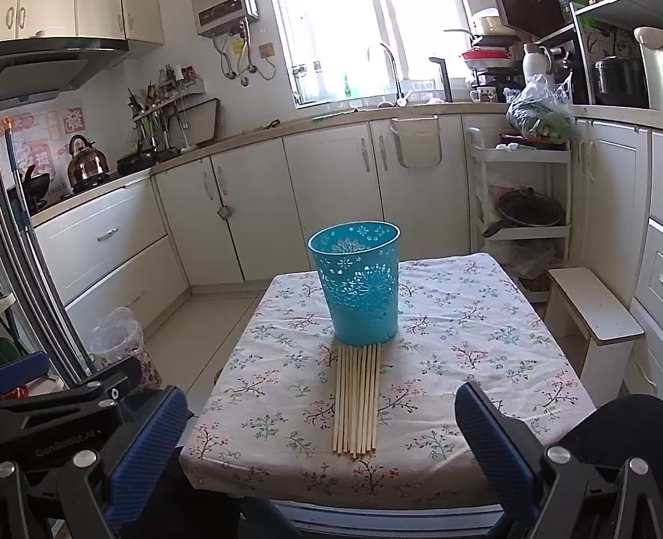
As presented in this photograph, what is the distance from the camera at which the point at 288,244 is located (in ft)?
4.975

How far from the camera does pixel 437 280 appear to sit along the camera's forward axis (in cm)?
61.8

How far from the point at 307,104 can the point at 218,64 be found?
0.625 m

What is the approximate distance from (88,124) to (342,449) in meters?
2.227

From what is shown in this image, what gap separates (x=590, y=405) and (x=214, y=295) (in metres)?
1.738

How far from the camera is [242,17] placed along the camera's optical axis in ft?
4.565

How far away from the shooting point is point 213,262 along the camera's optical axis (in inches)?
64.60

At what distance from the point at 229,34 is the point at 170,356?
71.28 inches

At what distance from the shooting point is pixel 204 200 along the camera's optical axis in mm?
1492

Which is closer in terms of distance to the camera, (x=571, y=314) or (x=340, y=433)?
(x=340, y=433)

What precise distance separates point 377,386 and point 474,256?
1.421 feet

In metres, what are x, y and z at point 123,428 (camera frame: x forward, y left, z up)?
(0.073, 0.060, -0.045)

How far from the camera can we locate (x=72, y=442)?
8.5cm

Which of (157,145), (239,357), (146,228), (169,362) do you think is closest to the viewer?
(239,357)

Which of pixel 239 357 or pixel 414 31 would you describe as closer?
pixel 239 357

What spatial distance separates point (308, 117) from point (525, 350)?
172.2 cm

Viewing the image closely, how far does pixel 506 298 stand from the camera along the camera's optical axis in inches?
20.24

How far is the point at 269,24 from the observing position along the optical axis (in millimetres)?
1509

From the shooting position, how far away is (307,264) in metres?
1.547

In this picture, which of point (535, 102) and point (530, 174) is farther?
point (530, 174)

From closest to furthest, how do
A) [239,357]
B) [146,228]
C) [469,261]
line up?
[239,357]
[469,261]
[146,228]

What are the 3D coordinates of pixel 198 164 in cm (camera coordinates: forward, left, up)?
(141.5, 62.3, 50.4)

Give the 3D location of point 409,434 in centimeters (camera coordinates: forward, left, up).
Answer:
(31.5, -8.5, -17.5)
